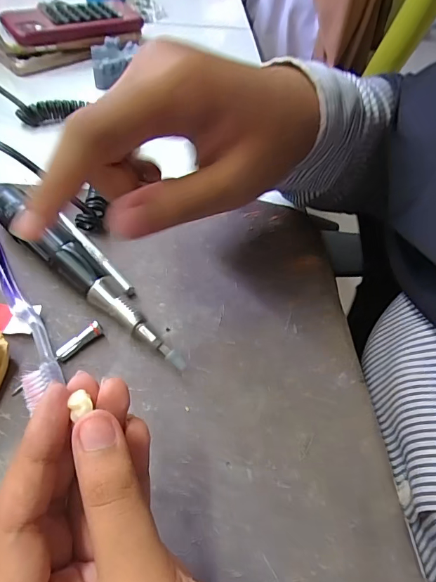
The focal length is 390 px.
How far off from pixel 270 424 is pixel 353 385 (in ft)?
0.186

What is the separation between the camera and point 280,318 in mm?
256

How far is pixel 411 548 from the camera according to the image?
179mm

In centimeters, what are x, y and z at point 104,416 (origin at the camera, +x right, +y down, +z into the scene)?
(-3.7, 4.1, 12.0)

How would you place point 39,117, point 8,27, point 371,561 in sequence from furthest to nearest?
1. point 8,27
2. point 39,117
3. point 371,561

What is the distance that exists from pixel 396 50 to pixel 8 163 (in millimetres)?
776

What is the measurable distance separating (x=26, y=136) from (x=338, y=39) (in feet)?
2.307

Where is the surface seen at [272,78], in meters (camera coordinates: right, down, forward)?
(0.024, -0.097, 0.197)

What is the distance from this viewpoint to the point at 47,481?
111 mm

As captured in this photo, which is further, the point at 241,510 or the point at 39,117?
the point at 39,117

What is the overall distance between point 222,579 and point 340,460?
3.21 inches

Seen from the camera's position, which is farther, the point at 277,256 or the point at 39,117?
the point at 39,117

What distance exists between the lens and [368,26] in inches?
35.29

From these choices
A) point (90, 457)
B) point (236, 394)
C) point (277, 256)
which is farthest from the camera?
point (277, 256)

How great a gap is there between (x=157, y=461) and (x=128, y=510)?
0.083m

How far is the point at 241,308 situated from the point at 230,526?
0.421 feet

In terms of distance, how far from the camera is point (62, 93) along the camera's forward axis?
437mm

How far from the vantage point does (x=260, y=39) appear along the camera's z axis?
85.2 centimetres

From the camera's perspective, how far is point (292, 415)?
21.3 centimetres

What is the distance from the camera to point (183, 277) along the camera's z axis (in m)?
0.265

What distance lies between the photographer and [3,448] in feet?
0.573

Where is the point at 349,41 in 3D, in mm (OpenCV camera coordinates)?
(257, -494, 883)

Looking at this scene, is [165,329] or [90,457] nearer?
[90,457]
